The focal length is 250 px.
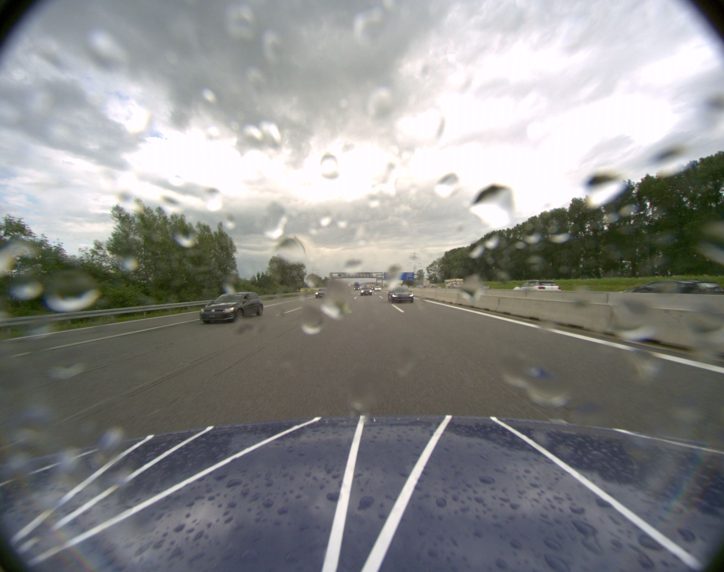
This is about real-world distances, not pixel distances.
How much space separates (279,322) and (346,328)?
437cm

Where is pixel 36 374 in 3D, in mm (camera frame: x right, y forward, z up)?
(-6983, 5427, -1832)

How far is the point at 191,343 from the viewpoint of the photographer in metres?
8.16

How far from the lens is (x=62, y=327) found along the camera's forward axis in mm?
13740

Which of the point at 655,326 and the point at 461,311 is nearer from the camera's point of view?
the point at 655,326

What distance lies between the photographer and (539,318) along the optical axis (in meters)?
9.97

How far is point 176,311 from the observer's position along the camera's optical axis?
20493mm

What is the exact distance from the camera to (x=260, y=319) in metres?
14.1

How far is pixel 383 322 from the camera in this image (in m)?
11.6

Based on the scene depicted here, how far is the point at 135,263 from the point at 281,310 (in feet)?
45.2

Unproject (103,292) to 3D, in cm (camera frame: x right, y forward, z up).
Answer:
(-1661, 1625, -24)

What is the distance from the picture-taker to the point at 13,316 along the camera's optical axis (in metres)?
12.8

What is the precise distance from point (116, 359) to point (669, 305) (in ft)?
59.4

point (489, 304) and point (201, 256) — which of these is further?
point (201, 256)

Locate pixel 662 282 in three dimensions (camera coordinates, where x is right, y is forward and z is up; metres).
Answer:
(46.83, 39.80, 0.99)

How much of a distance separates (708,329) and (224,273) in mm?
34324

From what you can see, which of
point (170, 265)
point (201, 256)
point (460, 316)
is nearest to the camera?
point (460, 316)

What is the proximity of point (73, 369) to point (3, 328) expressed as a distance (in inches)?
323

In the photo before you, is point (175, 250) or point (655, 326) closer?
point (655, 326)

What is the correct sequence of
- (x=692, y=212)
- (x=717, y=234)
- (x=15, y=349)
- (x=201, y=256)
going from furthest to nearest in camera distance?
(x=692, y=212) > (x=717, y=234) > (x=201, y=256) > (x=15, y=349)

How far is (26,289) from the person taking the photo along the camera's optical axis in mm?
13952

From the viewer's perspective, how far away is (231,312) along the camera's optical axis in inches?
475

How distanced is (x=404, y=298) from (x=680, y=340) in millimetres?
19235
